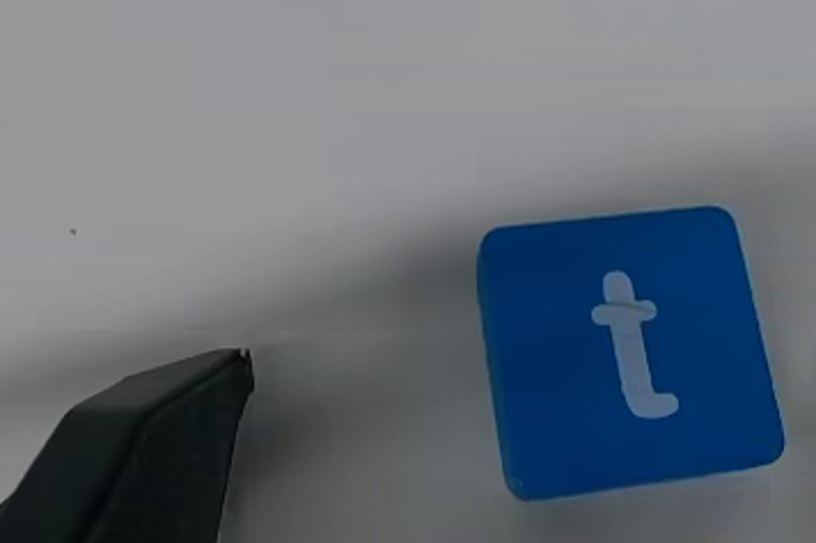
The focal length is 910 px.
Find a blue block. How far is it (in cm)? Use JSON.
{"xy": [626, 360], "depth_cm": 11.4}
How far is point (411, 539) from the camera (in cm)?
11.4
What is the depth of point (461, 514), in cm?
11.6
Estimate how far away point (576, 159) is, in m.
0.134
